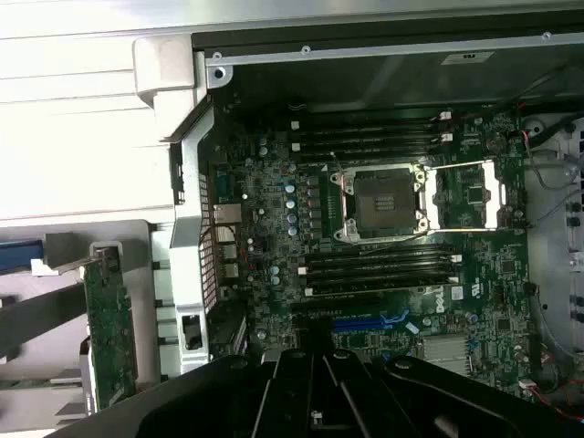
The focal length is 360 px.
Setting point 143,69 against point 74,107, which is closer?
point 143,69

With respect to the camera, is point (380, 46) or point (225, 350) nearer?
point (380, 46)

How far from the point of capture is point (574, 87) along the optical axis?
1.051ft

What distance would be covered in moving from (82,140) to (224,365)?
0.352 m

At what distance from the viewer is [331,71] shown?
0.810ft

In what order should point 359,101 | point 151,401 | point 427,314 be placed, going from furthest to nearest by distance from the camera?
1. point 427,314
2. point 359,101
3. point 151,401

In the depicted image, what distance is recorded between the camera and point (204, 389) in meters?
0.089

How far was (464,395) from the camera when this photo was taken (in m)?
0.086

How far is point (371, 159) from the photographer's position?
35.0cm

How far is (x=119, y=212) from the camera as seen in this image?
368 mm

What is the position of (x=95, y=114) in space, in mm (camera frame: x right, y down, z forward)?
(-200, -112, 365)

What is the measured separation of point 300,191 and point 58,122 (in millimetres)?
259

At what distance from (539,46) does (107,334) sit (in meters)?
0.376

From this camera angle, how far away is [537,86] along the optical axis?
294mm

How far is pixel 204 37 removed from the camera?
7.81 inches

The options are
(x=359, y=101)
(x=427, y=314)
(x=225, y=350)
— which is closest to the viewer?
(x=225, y=350)

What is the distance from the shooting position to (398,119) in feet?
1.141

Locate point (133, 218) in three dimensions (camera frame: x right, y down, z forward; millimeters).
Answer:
(-162, -5, 368)

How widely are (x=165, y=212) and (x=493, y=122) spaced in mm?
340

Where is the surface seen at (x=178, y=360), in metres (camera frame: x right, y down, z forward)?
(-0.117, 0.143, 0.372)

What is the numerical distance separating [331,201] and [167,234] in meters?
0.170

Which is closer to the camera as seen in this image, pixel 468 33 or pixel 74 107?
pixel 468 33

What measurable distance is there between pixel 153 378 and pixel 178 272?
0.228 metres
